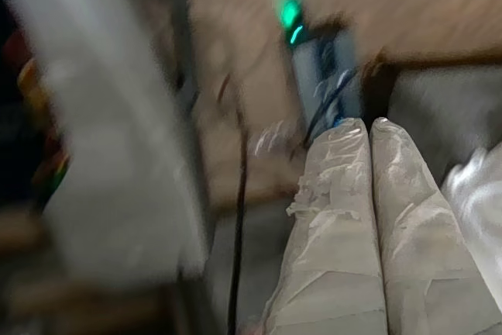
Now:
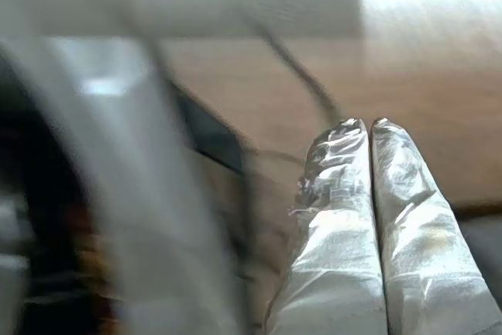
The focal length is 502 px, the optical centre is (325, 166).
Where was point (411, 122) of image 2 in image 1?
out of view
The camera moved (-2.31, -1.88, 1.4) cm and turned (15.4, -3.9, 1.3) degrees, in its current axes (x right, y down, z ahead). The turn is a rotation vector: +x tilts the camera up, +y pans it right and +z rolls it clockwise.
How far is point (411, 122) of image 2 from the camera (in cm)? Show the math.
Match in image 1: out of view, so can't triangulate
Depth by eye ≈ 77.3 cm
